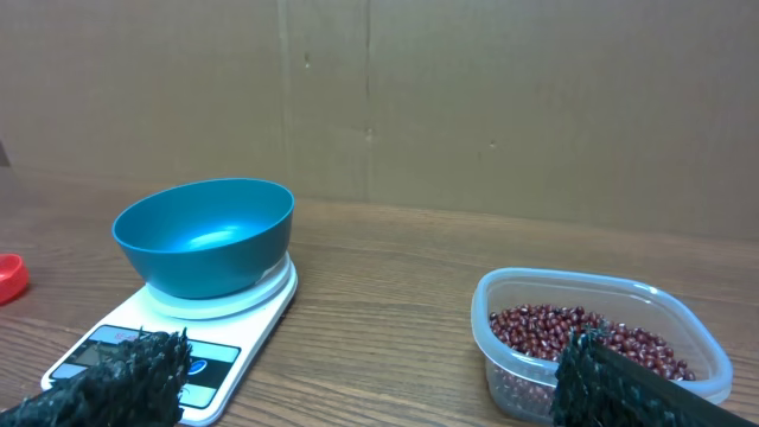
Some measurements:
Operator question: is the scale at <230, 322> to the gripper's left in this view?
Yep

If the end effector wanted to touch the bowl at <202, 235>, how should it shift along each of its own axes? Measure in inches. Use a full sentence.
In gripper coordinates, the offset from the fingertips to the bowl at <202, 235> is 8.0 inches left, 5.4 inches down and 12.5 inches forward.

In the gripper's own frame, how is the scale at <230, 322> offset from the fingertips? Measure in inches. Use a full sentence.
The hand-frame displacement from the fingertips to the scale at <230, 322> is 5.2 inches left, 6.4 inches down and 7.9 inches forward.

